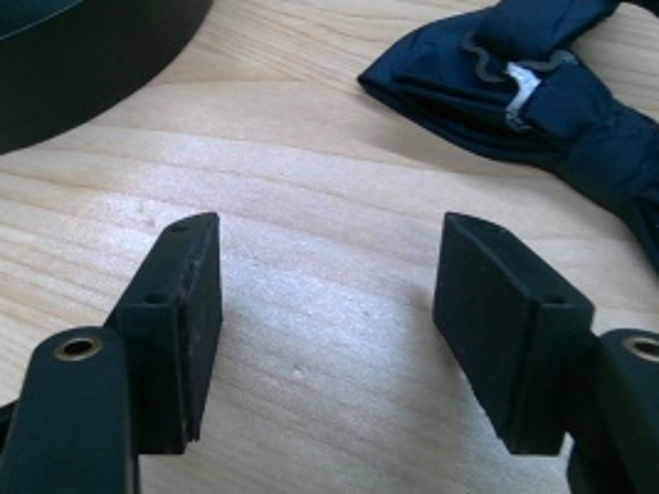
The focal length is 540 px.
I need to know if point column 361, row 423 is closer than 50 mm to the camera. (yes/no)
No.
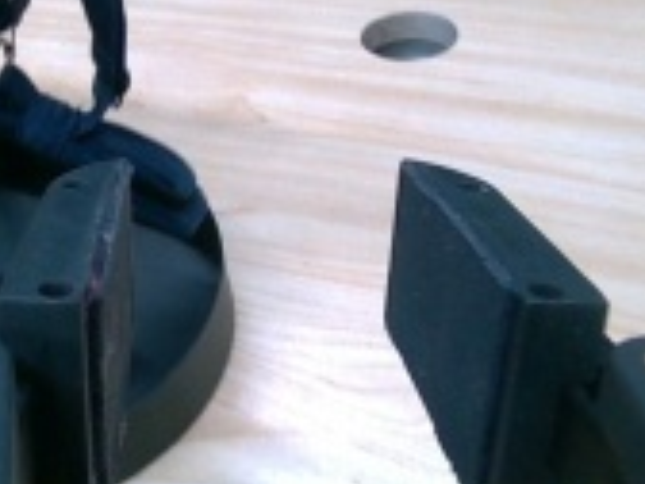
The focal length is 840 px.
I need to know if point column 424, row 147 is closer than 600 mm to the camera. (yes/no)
Yes.
